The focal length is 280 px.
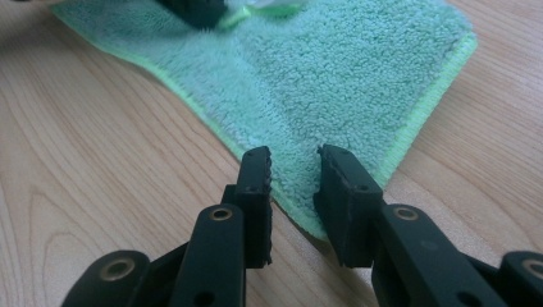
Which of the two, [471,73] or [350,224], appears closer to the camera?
[350,224]

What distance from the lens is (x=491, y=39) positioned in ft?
0.452

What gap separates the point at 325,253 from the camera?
0.335 ft

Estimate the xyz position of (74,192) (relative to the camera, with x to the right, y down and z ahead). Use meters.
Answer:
(-0.092, 0.018, 0.129)

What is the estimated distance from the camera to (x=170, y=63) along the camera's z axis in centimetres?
15.6

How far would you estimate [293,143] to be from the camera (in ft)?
0.352

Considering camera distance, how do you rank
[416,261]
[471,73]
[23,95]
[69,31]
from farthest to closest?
[69,31]
[23,95]
[471,73]
[416,261]

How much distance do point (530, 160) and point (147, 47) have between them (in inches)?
7.76

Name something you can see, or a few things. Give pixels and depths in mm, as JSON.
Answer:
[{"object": "cloth", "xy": [333, 82], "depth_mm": 122}]

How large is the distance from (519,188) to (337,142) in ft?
0.229

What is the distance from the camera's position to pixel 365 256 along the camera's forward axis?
7.2 centimetres

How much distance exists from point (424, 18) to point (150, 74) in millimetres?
144

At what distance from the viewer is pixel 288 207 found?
0.095 meters

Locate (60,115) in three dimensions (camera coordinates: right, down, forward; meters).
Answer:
(-0.118, -0.021, 0.155)

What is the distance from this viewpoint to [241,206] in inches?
2.80

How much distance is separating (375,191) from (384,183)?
0.038 metres

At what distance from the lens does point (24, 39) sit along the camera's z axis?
19.9 centimetres

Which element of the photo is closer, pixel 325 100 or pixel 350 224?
pixel 350 224
